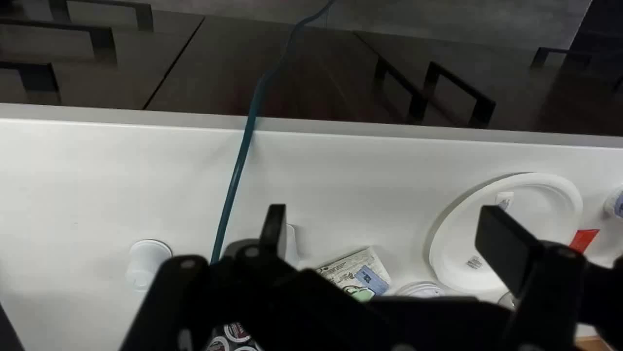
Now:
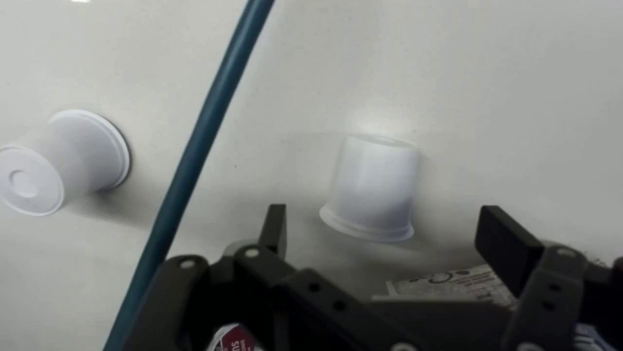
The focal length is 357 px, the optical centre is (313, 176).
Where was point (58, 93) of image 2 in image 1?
[134, 235]
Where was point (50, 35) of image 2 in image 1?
[129, 216]
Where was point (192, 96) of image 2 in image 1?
[196, 225]
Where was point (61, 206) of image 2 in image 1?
hidden
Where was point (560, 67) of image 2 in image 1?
[343, 190]
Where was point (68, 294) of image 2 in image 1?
hidden
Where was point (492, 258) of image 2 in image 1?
on the gripper
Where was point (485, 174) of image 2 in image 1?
[327, 228]
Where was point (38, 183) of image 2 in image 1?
[147, 280]
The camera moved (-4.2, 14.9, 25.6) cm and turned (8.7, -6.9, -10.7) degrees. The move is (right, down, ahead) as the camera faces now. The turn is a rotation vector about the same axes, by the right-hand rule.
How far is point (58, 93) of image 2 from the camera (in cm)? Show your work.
Same point in image 1: (134, 235)
Lens distortion: small
Corrected for the turn = (134, 235) rotated by (-8.7, 6.9, 10.7) degrees = (168, 257)
Shift in y = 257 - 93 = 164 px
Pixels from centre = 257 - 176 = 81 px
Depth = (focal length * move down - pixels from centre * move ahead) / shift = (357 * 14.9 - 81 * 25.6) / 164 = (5319.3 - 2073.6) / 164 = 3245.7 / 164 = 19.8 cm
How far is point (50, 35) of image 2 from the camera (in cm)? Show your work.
Same point in image 1: (129, 216)
Lens distortion: small
Corrected for the turn = (129, 216) rotated by (-8.7, 6.9, 10.7) degrees = (168, 238)
Shift in y = 238 - 35 = 203 px
Pixels from centre = 238 - 176 = 62 px
Depth = (focal length * move down - pixels from centre * move ahead) / shift = (357 * 14.9 - 62 * 25.6) / 203 = (5319.3 - 1587.2) / 203 = 3732.1 / 203 = 18.4 cm
